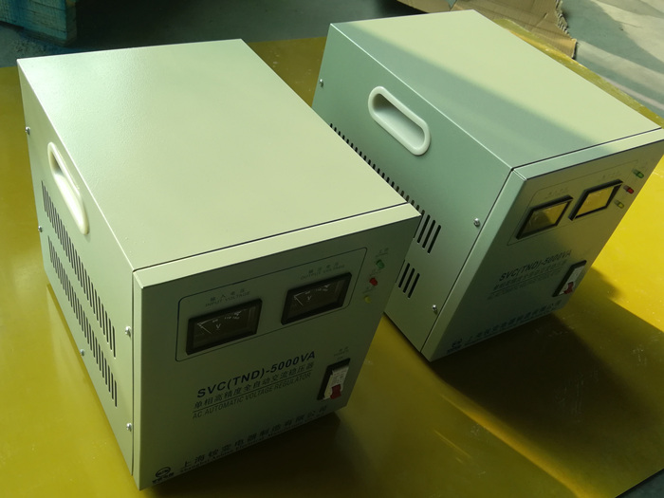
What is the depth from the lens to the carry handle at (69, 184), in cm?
44.4
